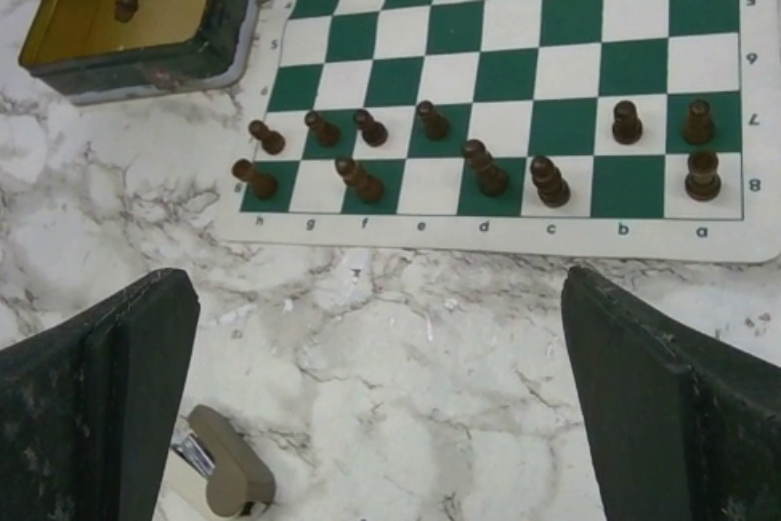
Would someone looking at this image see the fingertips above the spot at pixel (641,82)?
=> No.
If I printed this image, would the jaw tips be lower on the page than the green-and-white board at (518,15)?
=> Yes.
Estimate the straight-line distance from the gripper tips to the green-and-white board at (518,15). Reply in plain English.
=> The green-and-white board sits 32.4 centimeters from the gripper's fingertips.
